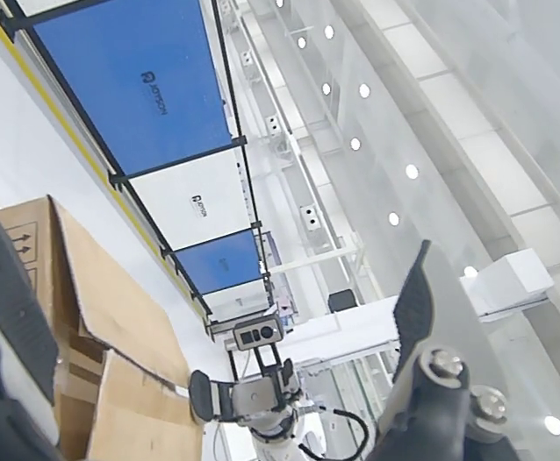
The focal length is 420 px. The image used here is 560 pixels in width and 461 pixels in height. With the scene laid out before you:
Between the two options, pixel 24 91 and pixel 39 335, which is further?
pixel 24 91

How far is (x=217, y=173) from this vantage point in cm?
365.6

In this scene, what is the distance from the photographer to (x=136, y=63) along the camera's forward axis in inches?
97.92

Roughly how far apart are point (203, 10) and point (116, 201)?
166.7cm

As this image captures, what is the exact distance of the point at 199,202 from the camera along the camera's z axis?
393.4cm

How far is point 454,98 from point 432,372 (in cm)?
674.4

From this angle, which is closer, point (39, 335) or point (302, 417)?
point (39, 335)

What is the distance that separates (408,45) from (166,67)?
4.87 metres

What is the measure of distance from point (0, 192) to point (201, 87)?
1.61m

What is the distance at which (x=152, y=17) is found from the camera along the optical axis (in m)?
2.27

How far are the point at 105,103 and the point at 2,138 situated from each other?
1.05 metres

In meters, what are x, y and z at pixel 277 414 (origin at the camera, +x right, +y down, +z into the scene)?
(-0.002, 0.224, 0.517)

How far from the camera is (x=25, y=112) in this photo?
2014 mm

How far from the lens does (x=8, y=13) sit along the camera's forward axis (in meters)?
2.02

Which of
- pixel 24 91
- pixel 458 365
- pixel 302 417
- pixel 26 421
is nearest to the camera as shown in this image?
pixel 26 421

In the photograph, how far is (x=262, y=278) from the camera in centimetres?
555.1

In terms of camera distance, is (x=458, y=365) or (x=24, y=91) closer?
(x=458, y=365)

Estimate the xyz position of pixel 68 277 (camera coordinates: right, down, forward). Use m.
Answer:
(-0.157, 0.036, 0.294)

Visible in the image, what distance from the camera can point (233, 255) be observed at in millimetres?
4921

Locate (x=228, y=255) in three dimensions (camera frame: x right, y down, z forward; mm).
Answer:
(-587, 292, 4887)

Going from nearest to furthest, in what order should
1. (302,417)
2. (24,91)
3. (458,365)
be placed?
(458,365) → (302,417) → (24,91)

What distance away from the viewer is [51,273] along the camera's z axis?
0.27 metres

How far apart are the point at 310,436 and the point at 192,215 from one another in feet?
11.87
